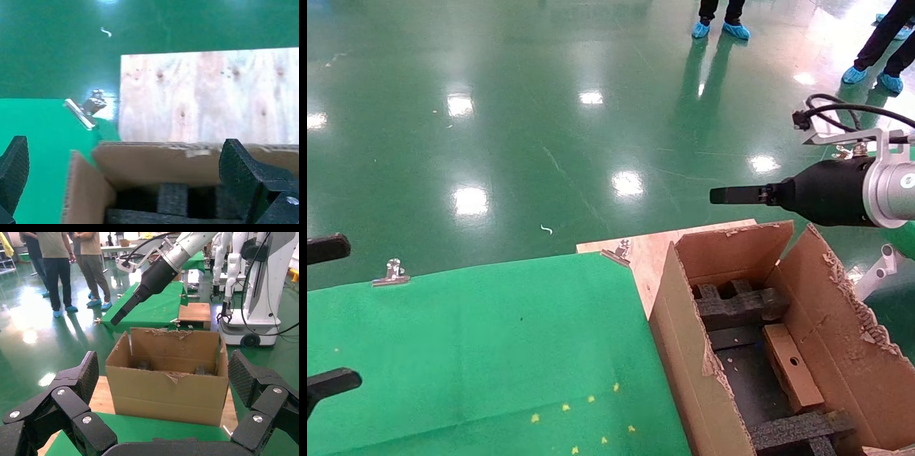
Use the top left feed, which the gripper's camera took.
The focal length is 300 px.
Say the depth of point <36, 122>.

Approximately 552 millimeters

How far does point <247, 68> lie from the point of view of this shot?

Approximately 582 millimeters

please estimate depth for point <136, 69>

Approximately 595 millimeters

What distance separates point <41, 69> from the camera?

Approximately 604 millimeters

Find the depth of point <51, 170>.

Approximately 514 millimeters

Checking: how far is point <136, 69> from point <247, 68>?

Approximately 202 millimeters

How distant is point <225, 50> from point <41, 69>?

Approximately 363 millimeters

